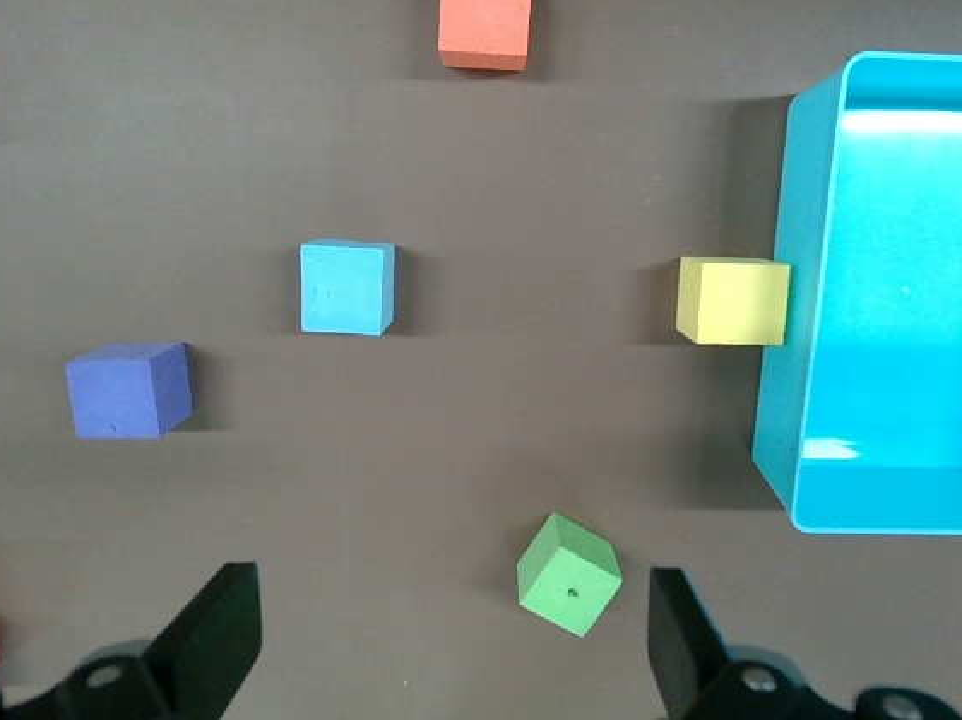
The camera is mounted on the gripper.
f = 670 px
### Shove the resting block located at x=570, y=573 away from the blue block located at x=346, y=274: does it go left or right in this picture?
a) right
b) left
a)

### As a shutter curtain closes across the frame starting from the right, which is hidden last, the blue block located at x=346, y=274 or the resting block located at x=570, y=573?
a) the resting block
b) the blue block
b)

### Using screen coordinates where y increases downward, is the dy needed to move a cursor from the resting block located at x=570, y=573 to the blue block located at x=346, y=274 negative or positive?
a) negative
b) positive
a)

